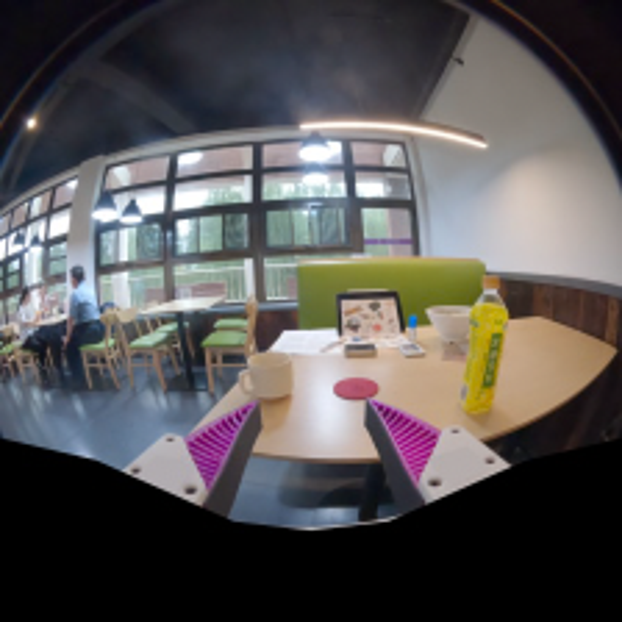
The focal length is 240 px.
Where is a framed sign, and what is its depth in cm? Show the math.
Pixel: (367, 315)
Endpoints: (337, 315), (401, 315)
Size in the image = 401 − 337 = 64 px
True size ≈ 25.2 cm
Depth = focal length × true size / size in the image = 240 × 25.2 / 64 = 94.5 cm
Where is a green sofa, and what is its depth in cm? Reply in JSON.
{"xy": [390, 284], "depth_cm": 148.8}
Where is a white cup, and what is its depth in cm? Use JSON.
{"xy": [267, 379], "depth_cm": 43.1}
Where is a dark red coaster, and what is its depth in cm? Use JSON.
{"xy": [356, 390], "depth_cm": 46.8}
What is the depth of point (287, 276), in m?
3.436
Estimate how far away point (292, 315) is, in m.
3.315
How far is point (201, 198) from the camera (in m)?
3.097
